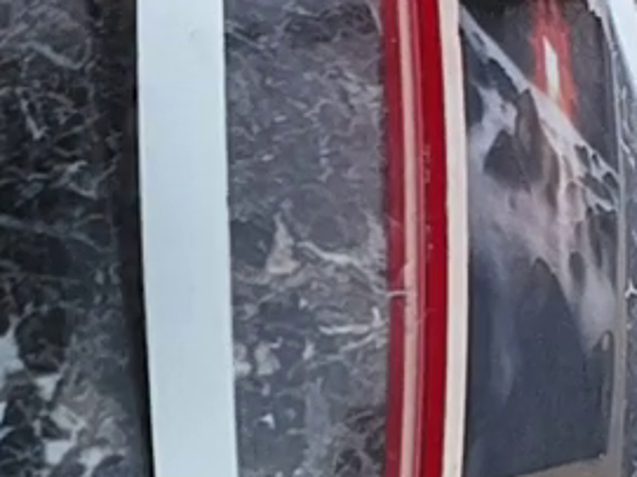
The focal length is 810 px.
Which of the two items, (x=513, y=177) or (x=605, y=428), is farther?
(x=605, y=428)

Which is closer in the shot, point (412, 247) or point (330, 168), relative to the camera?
point (330, 168)

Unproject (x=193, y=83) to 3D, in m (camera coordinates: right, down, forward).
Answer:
(-0.029, -0.037, 0.189)

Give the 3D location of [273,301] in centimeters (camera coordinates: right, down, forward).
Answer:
(-1.2, 1.7, 21.2)

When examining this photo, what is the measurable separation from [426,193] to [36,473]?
0.16 metres

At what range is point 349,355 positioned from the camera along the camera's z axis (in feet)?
0.80

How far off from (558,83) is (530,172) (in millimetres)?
84

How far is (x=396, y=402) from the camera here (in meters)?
0.26

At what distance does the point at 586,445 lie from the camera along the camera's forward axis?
467 millimetres

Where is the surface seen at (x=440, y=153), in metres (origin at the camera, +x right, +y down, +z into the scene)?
(0.040, -0.028, 0.264)

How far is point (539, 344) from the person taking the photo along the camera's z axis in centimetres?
38.4

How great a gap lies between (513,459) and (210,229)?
0.730 ft

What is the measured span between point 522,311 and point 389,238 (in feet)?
0.42

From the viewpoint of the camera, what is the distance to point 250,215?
0.674ft

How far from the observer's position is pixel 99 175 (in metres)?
0.16

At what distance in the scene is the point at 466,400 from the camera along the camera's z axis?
305 millimetres

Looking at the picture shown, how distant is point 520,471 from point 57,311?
273mm

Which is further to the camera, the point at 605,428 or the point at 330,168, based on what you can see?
the point at 605,428

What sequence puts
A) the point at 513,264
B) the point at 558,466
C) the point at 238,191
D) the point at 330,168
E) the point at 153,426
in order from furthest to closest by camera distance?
the point at 558,466
the point at 513,264
the point at 330,168
the point at 238,191
the point at 153,426

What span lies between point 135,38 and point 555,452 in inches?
12.93

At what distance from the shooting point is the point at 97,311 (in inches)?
6.33

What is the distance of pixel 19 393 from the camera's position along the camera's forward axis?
143 mm

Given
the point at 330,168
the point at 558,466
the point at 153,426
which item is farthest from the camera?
the point at 558,466
